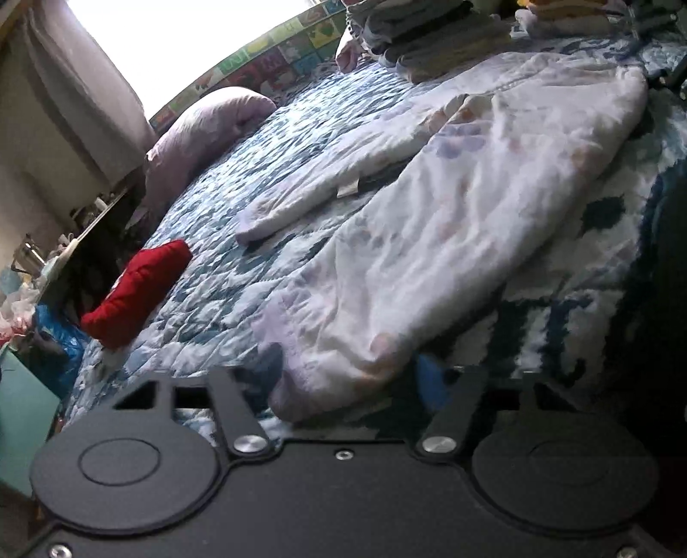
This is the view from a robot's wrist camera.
Operator: How distant is the spot at pixel (312, 128) from the spot at pixel (101, 276)?
[A] 94.8 cm
[B] 354.0 cm
[C] 183.2 cm
[D] 684.3 cm
Robot: C
Operator: Is the spot at pixel (255, 98) nearer the camera than the spot at pixel (439, 95), or is it the reverse?
[A] the spot at pixel (255, 98)
[B] the spot at pixel (439, 95)
Robot: B
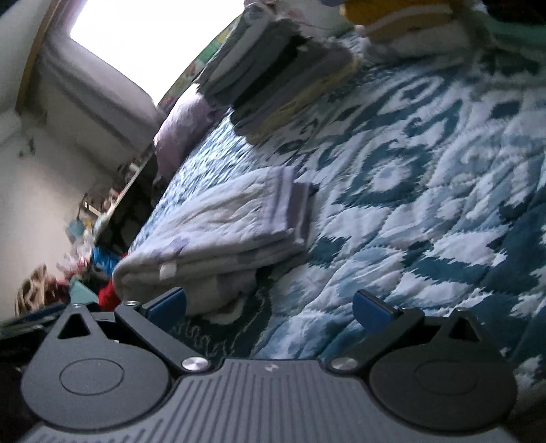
Operator: How distant is the spot at pixel (457, 165) from the spot at pixel (271, 230)?
[A] 15.9 cm
[B] 8.6 cm
Robot: A
Operator: Is the spot at pixel (102, 346) nearer the camera than the spot at pixel (126, 192), or is it the reverse?
[A] the spot at pixel (126, 192)
[B] the spot at pixel (102, 346)
Robot: B
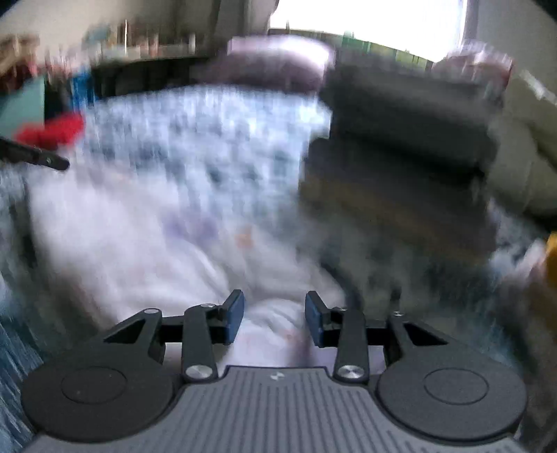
Operator: How distant is the spot at pixel (431, 178) from the spot at pixel (407, 57)?
[A] 18.6 cm
[B] 69.6 cm
[C] 134.6 cm
[D] 36.0 cm
Robot: C
Operator: Is the spot at pixel (309, 107) nearer the camera than the spot at pixel (322, 252), or is it the reverse?
[A] the spot at pixel (322, 252)
[B] the spot at pixel (309, 107)
Robot: A
